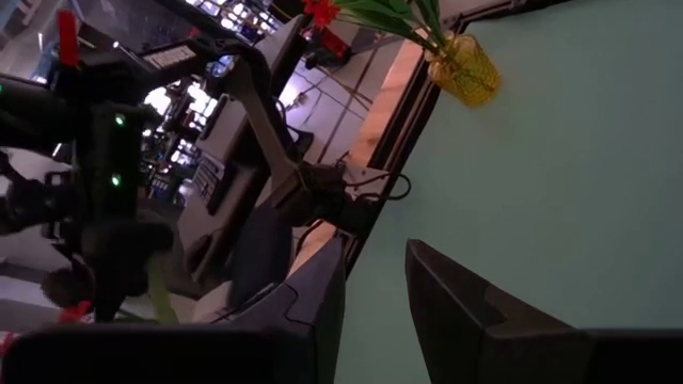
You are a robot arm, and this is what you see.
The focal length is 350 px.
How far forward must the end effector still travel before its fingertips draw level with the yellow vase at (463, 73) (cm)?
38.0 cm from the fingertips.
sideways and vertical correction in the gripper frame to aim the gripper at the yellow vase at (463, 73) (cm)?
You'd move 14.3 cm right and 4.4 cm up.
